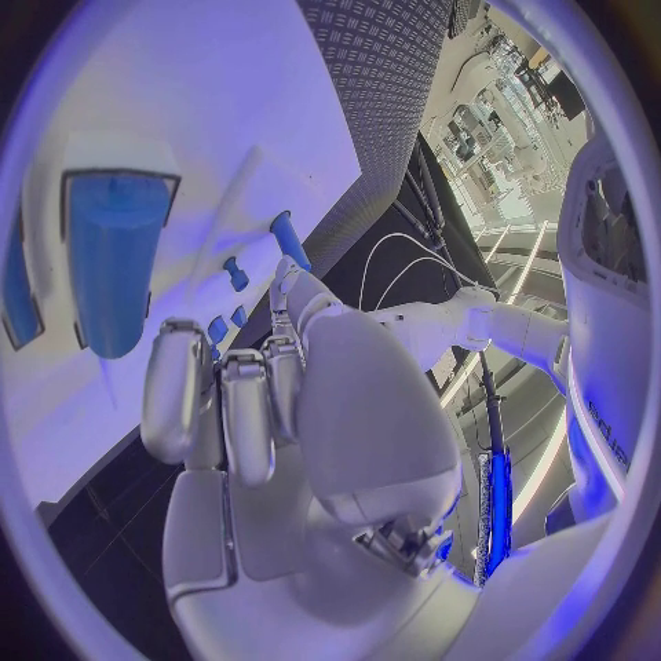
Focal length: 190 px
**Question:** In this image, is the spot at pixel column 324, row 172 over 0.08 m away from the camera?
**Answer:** yes

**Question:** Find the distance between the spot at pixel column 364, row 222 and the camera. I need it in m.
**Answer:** 0.451 m

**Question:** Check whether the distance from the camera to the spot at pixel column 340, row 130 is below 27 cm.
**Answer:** yes

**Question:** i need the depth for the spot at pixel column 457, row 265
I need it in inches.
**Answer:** 44.4 in

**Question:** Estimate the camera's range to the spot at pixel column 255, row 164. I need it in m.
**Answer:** 0.083 m

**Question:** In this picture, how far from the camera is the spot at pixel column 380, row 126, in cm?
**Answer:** 13.3 cm

